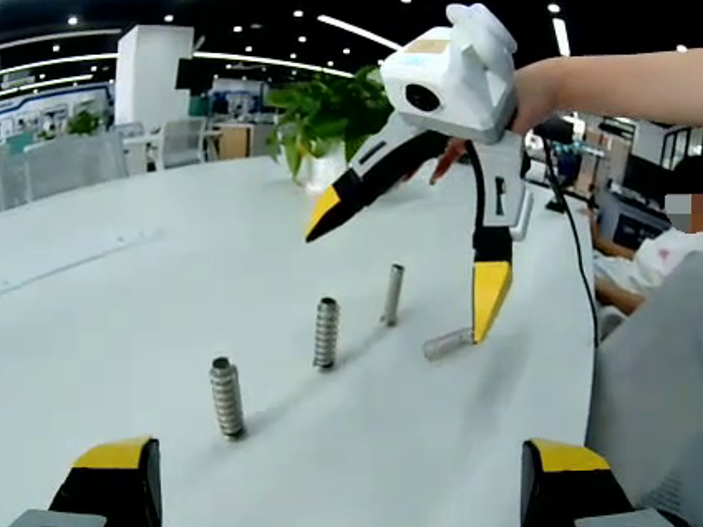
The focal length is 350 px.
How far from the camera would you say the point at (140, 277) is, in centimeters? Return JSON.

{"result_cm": 35.3}

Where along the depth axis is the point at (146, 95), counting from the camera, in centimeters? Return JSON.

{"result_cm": 393.1}

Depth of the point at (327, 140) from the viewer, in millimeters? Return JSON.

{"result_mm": 688}

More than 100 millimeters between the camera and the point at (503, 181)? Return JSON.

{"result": true}

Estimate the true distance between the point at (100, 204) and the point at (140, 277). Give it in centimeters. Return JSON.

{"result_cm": 43.8}

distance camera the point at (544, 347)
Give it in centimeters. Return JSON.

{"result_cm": 30.8}

